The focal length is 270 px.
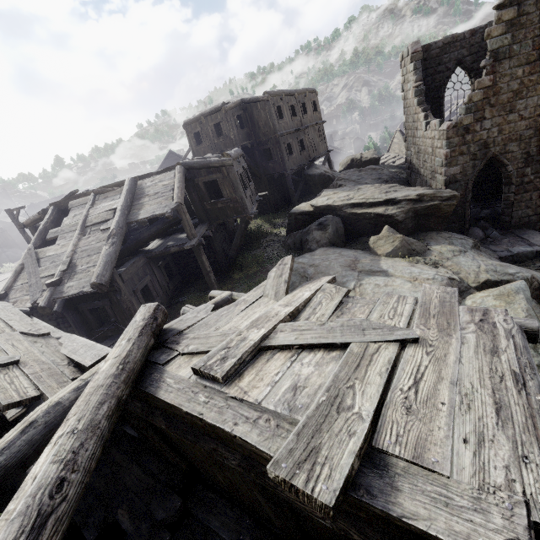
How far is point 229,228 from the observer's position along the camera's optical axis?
17344 millimetres

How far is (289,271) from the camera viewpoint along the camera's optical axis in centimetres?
534

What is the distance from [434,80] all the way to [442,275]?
14.0 meters

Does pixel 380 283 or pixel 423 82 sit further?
pixel 423 82

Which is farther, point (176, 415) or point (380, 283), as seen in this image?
point (380, 283)

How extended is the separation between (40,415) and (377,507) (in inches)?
142

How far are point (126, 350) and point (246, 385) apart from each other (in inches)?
63.1

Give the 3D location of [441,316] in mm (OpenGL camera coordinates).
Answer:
(2192, -598, -3447)

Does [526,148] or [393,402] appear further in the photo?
[526,148]

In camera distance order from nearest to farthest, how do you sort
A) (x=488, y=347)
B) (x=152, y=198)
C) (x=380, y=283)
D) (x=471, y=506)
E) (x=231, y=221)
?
(x=471, y=506)
(x=488, y=347)
(x=380, y=283)
(x=152, y=198)
(x=231, y=221)

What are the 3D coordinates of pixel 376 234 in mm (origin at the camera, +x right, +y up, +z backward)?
(5383, 1809, -13617)

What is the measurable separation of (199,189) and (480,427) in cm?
1321

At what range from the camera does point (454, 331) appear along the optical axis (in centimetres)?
312

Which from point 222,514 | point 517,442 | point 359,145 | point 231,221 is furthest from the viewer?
point 359,145

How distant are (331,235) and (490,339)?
10593mm

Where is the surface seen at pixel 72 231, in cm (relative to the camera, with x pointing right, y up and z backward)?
(-876, 170, -1195)

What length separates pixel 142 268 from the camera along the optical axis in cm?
1174

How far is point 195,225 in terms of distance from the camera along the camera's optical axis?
13758 mm

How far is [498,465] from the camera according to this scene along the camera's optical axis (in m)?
1.72

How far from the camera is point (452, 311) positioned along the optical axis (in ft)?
11.6

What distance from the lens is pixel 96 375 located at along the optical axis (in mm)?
3000

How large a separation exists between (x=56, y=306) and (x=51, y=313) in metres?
0.56

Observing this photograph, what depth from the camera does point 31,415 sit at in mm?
3094
